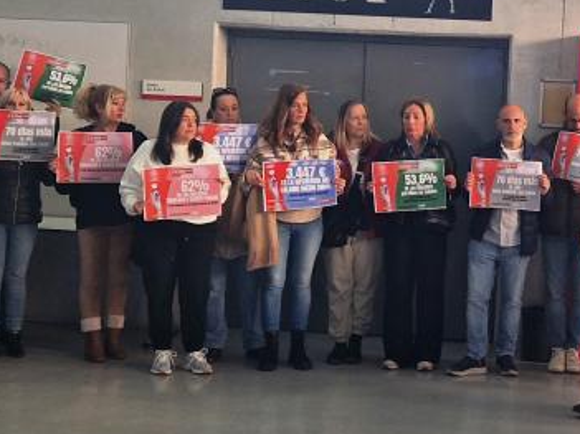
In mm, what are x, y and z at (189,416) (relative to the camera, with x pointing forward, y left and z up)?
(7157, 452, -906)

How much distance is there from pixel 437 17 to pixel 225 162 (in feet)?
6.71

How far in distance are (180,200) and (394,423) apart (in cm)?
175

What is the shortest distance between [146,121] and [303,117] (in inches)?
74.9

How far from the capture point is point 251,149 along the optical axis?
8539mm

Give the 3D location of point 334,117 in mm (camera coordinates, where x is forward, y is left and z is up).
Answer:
(10189, -292, 640)

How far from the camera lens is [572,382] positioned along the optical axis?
8.52 m

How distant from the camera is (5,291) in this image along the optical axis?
8.70m

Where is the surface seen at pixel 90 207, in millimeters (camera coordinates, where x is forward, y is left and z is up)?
(8513, 1059, 51)

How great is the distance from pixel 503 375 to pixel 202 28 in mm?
3001

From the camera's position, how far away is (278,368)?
8.62 meters

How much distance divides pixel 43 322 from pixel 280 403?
3.03 meters

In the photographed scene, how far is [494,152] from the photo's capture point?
857cm

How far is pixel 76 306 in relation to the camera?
1017cm

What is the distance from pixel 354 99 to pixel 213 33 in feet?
3.31

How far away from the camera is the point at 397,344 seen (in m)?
8.76

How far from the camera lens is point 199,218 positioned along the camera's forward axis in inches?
323

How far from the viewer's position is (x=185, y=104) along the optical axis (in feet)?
26.5
